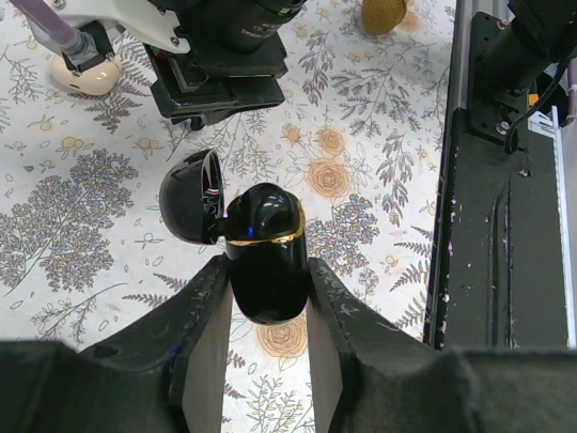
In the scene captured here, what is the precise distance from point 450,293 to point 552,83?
254mm

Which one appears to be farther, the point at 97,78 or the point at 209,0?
the point at 97,78

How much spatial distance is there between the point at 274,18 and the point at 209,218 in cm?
17.3

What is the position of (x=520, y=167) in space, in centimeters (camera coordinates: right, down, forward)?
(24.5, -5.2, 48.9)

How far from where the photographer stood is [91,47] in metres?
0.21

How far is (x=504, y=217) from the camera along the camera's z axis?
0.45 meters

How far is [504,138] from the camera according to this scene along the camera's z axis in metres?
0.49

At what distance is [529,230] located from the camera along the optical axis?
45.5 centimetres

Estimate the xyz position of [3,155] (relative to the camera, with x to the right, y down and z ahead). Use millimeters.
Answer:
(-222, -47, 348)

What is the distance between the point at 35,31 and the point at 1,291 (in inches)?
7.51

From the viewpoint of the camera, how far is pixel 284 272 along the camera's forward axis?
0.404 ft

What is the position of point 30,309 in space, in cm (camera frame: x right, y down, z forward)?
(-17.7, 6.4, 30.8)

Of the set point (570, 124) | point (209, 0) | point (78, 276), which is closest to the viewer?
point (209, 0)

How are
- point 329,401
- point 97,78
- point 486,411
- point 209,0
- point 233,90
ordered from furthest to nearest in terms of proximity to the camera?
point 97,78 > point 233,90 > point 209,0 > point 329,401 > point 486,411

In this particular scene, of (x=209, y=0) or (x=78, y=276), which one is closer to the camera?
(x=209, y=0)

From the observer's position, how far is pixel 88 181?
358 mm

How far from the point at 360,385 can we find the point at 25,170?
1.189 feet

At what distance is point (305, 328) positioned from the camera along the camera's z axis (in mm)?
355

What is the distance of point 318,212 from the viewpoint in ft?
1.32

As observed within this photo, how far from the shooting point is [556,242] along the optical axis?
1.499 ft

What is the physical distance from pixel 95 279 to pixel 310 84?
277 millimetres

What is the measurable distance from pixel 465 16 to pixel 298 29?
0.783 ft

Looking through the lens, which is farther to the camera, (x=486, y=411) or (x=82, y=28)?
(x=82, y=28)
